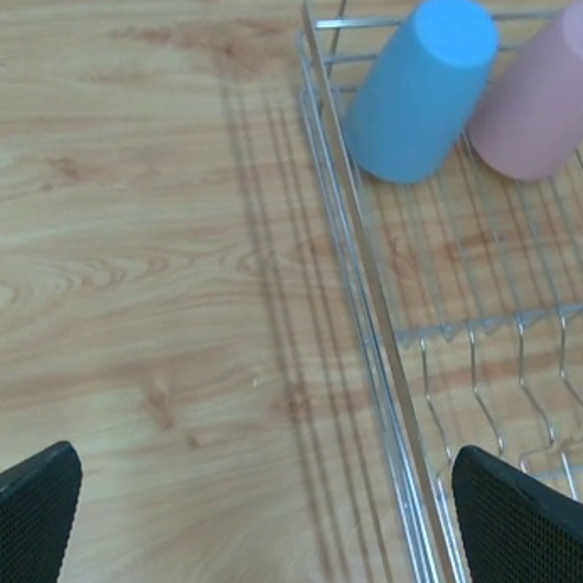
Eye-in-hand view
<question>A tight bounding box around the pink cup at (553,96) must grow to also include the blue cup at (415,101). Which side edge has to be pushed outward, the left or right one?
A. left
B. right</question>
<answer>A</answer>
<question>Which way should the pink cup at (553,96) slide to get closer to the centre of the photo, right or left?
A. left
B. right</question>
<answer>A</answer>
